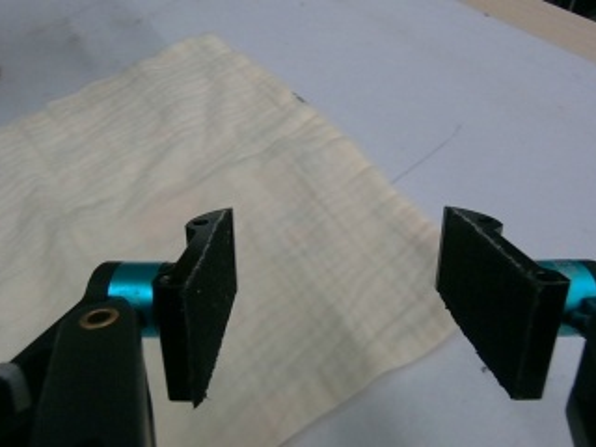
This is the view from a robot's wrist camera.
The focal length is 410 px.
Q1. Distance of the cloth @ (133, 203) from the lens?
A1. 9.2in

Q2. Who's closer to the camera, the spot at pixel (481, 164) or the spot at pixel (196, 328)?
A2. the spot at pixel (196, 328)

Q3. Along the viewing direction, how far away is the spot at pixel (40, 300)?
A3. 8.0in

